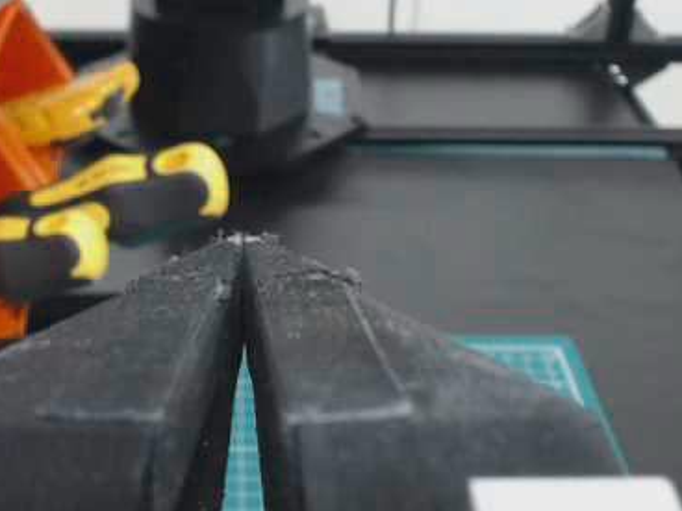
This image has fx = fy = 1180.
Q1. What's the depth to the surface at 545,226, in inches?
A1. 26.8 inches

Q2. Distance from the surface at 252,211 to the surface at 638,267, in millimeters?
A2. 215 millimeters

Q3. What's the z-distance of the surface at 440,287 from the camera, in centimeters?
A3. 62.3 centimeters

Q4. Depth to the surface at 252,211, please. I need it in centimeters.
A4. 67.7 centimeters

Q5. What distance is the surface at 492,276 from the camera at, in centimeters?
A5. 63.5 centimeters

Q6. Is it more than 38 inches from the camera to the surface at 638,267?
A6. nope

